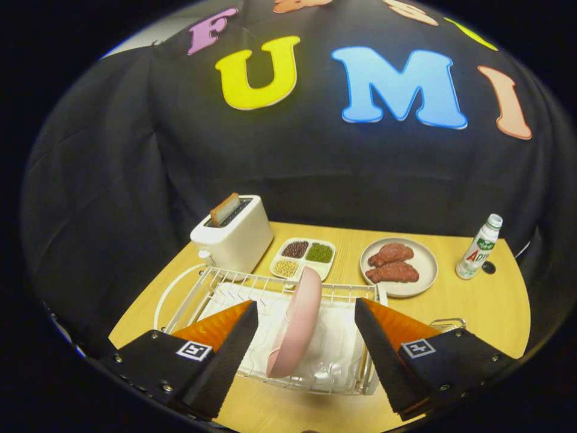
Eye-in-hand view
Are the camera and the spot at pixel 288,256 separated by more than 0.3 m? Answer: Yes
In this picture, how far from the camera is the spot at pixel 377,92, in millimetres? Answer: 370 mm
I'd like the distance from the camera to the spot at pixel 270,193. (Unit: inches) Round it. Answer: 27 in
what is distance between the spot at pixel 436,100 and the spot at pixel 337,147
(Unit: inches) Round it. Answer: 13 in
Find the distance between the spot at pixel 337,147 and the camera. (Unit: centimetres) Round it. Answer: 51 cm
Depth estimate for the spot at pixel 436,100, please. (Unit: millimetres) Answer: 308 mm
